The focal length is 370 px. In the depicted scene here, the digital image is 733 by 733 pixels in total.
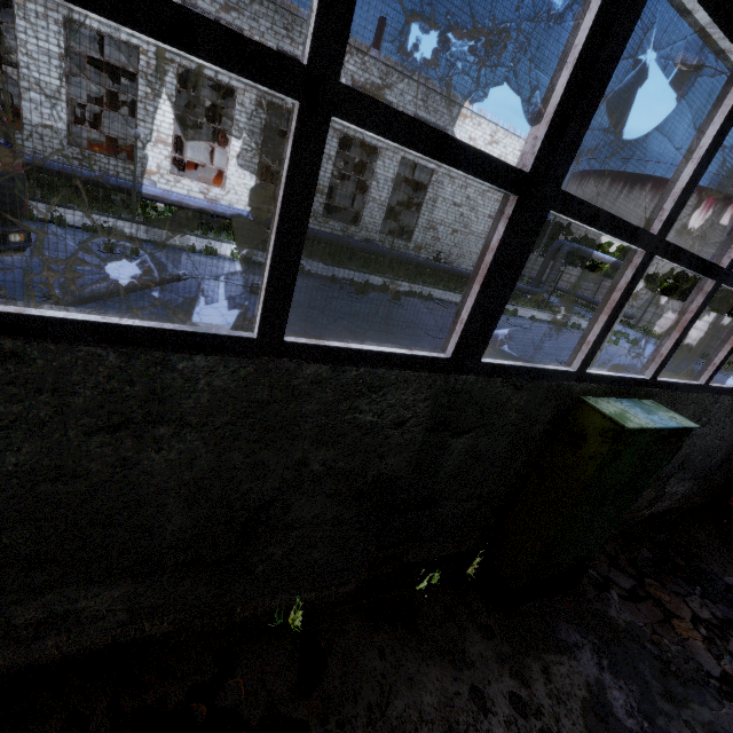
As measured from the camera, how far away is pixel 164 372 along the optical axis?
5.84ft

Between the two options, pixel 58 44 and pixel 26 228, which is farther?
pixel 58 44

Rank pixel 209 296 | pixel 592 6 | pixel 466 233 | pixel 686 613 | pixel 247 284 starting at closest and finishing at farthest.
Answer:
pixel 592 6 < pixel 686 613 < pixel 209 296 < pixel 247 284 < pixel 466 233

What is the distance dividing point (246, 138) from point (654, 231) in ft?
77.3

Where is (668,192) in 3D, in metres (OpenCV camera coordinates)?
(2.25, -1.29, 2.73)

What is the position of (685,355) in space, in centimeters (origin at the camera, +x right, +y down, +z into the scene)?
(2591, -88, 2977)

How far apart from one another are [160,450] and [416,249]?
94.5ft

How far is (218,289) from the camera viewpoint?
1105 cm

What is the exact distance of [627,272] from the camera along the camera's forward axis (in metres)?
2.94

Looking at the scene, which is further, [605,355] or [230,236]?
[605,355]

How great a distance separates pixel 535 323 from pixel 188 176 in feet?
76.6

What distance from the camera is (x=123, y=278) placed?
9602 mm

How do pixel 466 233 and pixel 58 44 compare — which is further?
pixel 466 233

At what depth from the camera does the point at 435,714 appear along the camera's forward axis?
2.99 meters

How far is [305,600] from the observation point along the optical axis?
3252mm

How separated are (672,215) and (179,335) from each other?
3.49 m

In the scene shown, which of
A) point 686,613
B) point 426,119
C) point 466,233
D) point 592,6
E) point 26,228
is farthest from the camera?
point 466,233

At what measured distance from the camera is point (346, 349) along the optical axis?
2.18 m

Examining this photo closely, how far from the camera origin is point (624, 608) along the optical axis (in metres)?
4.53

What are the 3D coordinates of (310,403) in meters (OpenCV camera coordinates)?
(-0.34, 0.23, 2.22)

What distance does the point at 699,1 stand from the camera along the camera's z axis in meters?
1.99

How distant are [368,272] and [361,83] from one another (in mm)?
11618

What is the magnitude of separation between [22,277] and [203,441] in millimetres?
9182
